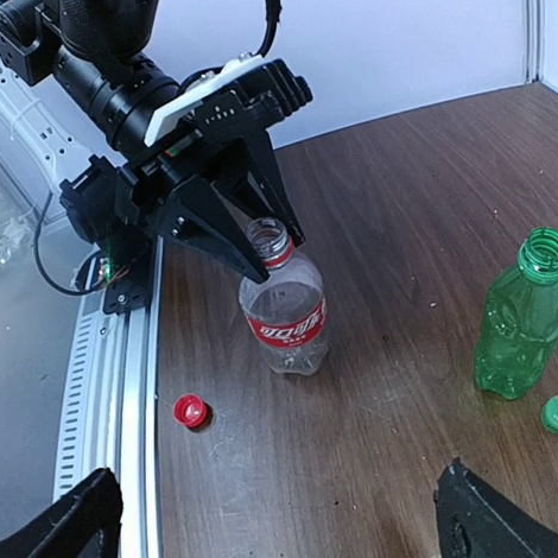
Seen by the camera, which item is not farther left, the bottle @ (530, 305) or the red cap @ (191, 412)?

The bottle.

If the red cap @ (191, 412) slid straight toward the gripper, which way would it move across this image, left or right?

Right.

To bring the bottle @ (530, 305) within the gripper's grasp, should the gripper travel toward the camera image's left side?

No.

